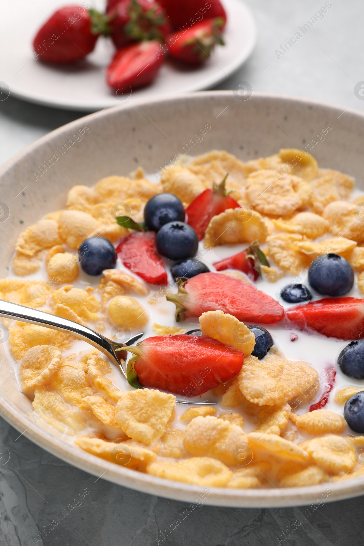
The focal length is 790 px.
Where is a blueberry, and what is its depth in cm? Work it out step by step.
Location: (330, 275)
Edge pixels: (308, 269), (353, 281)
Span in pixels = √((353 − 308)² + (281 − 269)²) = 47 px
Real span ≈ 1.6 cm
Depth = focal length × real span ÷ span in pixels = 790 × 1.6 ÷ 47 = 26.9 cm
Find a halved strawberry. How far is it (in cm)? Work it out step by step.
Location: (182, 363)
Edge pixels: (127, 365), (242, 362)
Span in pixels = √((242 − 127)² + (365 − 362)²) = 115 px
Real span ≈ 3.5 cm
Depth = focal length × real span ÷ span in pixels = 790 × 3.5 ÷ 115 = 24.0 cm
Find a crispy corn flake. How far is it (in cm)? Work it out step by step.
Location: (192, 471)
Edge pixels: (147, 468), (232, 474)
Span in pixels = √((232 − 147)² + (474 − 468)²) = 85 px
Real span ≈ 2.4 cm
Depth = focal length × real span ÷ span in pixels = 790 × 2.4 ÷ 85 = 22.3 cm
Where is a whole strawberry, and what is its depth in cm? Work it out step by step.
Location: (69, 35)
Edge pixels: (35, 53), (103, 16)
Span in pixels = √((103 − 35)² + (53 − 16)²) = 77 px
Real span ≈ 3.9 cm
Depth = focal length × real span ÷ span in pixels = 790 × 3.9 ÷ 77 = 40.0 cm
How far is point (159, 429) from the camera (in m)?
0.233
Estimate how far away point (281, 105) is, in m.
0.333
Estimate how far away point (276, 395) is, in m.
0.236
